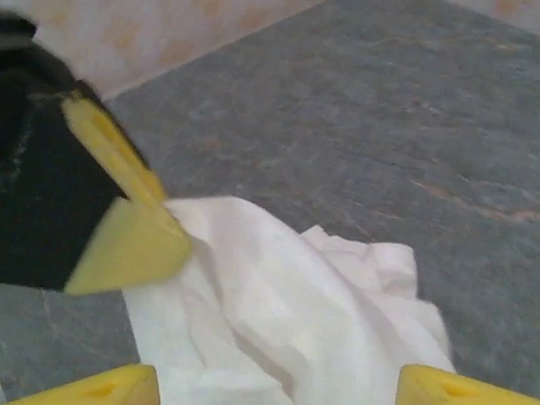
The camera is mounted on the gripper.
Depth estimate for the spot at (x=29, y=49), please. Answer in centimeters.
15.2 centimetres
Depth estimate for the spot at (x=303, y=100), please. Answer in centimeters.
57.4 centimetres
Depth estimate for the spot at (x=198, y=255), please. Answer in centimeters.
17.0 centimetres
